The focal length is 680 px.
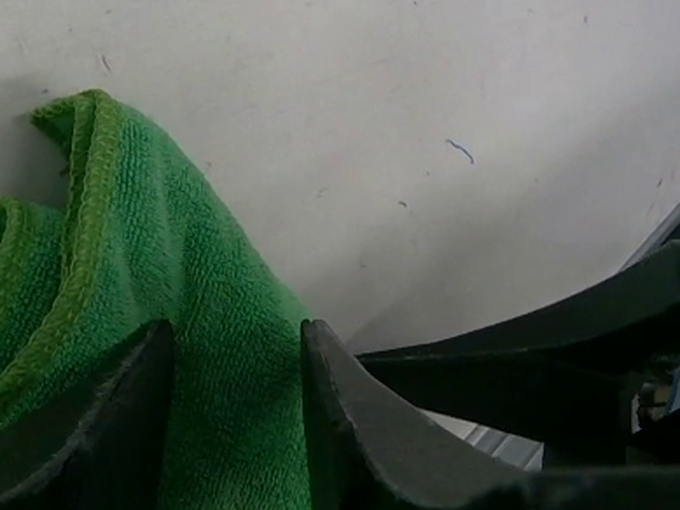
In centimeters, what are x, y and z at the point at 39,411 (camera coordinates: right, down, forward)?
(-4.2, 2.2, 9.2)

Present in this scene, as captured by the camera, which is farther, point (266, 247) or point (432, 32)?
point (432, 32)

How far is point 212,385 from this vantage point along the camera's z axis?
0.145 metres

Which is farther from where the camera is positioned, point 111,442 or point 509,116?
point 509,116

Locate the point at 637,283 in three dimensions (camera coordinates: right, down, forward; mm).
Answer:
(79, 7, 191)

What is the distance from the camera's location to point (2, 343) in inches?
4.86

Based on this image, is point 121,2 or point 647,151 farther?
point 647,151

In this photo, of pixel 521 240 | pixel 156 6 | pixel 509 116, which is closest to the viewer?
pixel 156 6

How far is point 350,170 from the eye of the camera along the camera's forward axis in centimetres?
24.3

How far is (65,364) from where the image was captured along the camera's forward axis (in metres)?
0.119

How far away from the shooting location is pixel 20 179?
0.504 ft

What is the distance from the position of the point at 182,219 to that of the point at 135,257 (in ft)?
0.051

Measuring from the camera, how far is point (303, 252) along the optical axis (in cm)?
23.1

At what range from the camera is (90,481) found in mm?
76

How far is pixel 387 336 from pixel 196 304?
0.455 ft

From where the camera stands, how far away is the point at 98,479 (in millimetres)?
79

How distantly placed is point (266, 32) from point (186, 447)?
125 mm

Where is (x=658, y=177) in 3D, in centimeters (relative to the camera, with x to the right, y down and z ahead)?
(21.8, -5.4, 48.8)

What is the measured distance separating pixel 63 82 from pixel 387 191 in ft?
0.441

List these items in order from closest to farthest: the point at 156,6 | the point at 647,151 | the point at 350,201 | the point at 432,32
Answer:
the point at 156,6 → the point at 350,201 → the point at 432,32 → the point at 647,151

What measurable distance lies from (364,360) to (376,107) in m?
0.091

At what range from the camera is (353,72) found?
0.777ft

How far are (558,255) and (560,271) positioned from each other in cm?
1.0
